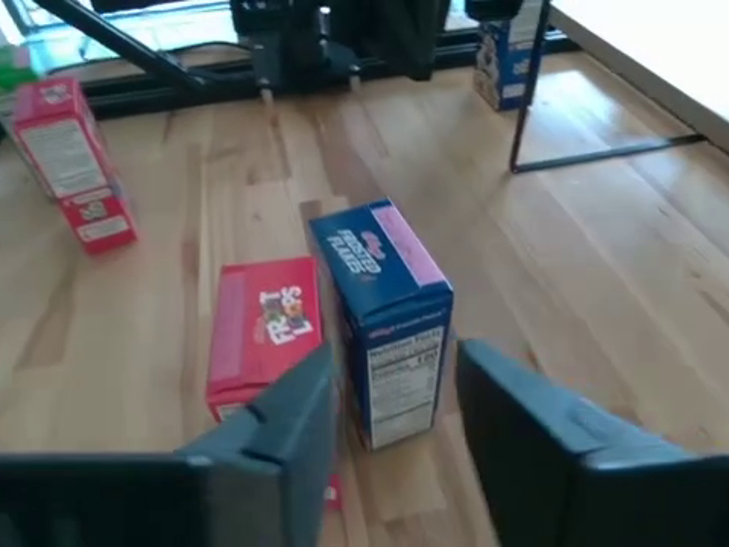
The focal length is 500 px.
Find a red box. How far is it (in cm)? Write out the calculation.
Position in the image: (268, 328)
Edge pixels: (211, 342), (320, 333)
Size in pixels = sqrt((320 - 211)^2 + (342 - 333)^2) = 109 px
True size: about 4.2 cm
Distance = focal length * true size / size in pixels = 500 * 4.2 / 109 = 19.3 cm
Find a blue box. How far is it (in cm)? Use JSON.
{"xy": [392, 286], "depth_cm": 20.7}
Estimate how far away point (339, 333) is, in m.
0.233
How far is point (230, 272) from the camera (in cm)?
21.7
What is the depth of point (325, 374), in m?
0.088
